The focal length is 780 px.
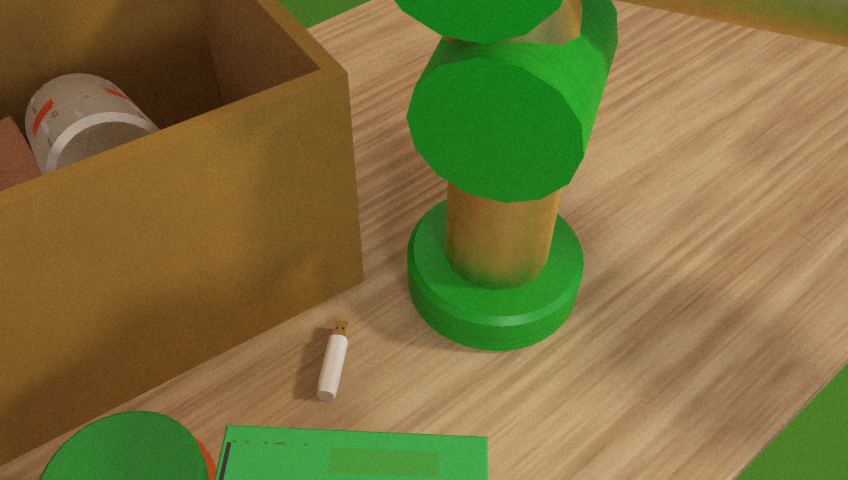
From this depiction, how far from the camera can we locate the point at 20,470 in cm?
42.7

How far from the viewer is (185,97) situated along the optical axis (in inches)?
22.53

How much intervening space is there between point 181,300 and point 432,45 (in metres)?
0.360

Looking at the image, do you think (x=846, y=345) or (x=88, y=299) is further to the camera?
(x=846, y=345)

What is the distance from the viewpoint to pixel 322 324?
1.615ft

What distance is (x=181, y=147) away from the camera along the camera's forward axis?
0.357 meters

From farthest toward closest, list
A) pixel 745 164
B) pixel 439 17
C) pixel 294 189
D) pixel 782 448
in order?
pixel 782 448
pixel 745 164
pixel 294 189
pixel 439 17

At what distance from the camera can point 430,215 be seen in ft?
1.662

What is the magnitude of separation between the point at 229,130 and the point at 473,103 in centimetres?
11.6

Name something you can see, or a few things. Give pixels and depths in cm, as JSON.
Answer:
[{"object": "plug", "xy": [333, 362], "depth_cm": 45.9}]

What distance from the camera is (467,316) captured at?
1.502 ft

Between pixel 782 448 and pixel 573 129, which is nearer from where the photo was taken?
pixel 573 129

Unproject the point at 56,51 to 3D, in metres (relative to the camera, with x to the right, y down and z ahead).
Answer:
(-0.233, -0.120, 0.494)

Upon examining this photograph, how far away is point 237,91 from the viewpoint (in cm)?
54.4

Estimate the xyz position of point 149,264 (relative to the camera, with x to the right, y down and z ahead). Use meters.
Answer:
(-0.139, 0.012, 0.394)

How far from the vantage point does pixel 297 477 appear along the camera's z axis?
26.4 cm

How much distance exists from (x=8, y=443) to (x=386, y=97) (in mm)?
370

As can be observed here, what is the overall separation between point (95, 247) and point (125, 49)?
207 mm
